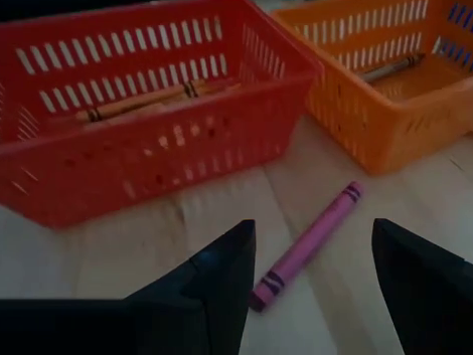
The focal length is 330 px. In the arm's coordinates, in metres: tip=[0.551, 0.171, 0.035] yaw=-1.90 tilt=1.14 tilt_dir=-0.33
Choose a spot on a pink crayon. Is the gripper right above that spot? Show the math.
Pink crayon: pixel (291, 263)
Going straight down, the gripper lands at: (309, 285)
Error right in the image ≈ -0.008 m
Error up in the image ≈ 0.008 m
Image right, in the arm's axes = (cos(yaw), sin(yaw)) = (cos(-1.90), sin(-1.90)) = (-0.323, -0.946)
Image up, in the arm's axes = (-sin(yaw), cos(yaw)) = (0.946, -0.323)
Move = error right × image right + error up × image up = -0.008 × (-0.323, -0.946) + 0.008 × (0.946, -0.323) = (0.010, 0.005) m
Target = tip + move = (0.551, 0.171) + (0.010, 0.005) = (0.561, 0.176) m
Distance to move = √(0.010² + 0.005²) = 0.011 m
Lined up (within 0.02 m)? 0.011 < 0.02, so yes
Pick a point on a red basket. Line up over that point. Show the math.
Red basket: pixel (51, 66)
Going straight down, the gripper lands at: (309, 285)
Error right in the image ≈ -0.146 m
Error up in the image ≈ 0.113 m
Image right, in the arm's axes = (cos(yaw), sin(yaw)) = (cos(-1.90), sin(-1.90)) = (-0.323, -0.946)
Image up, in the arm's axes = (-sin(yaw), cos(yaw)) = (0.946, -0.323)
Move = error right × image right + error up × image up = -0.146 × (-0.323, -0.946) + 0.113 × (0.946, -0.323) = (0.154, 0.102) m
Target = tip + move = (0.551, 0.171) + (0.154, 0.102) = (0.705, 0.273) m
Distance to move = √(0.154² + 0.102²) = 0.185 m
Lined up to begin with (within 0.02 m)? 0.185 ≥ 0.02, so no
